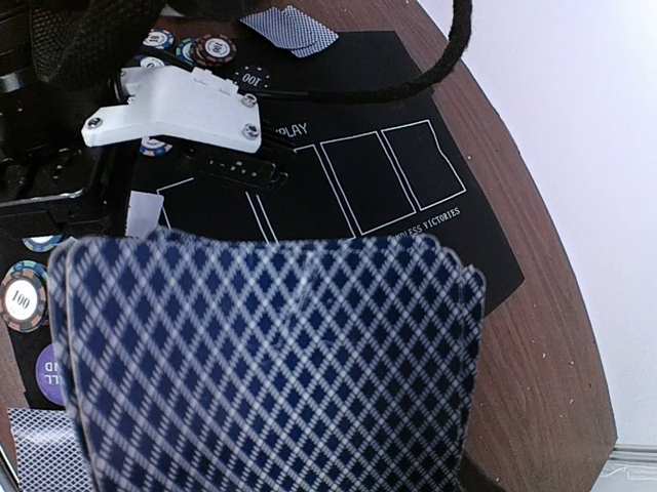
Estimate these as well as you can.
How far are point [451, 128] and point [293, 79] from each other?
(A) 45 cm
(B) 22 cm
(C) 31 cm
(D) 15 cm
B
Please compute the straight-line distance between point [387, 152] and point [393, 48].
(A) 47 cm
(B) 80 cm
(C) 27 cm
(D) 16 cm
D
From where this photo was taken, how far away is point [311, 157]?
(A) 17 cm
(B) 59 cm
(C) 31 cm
C
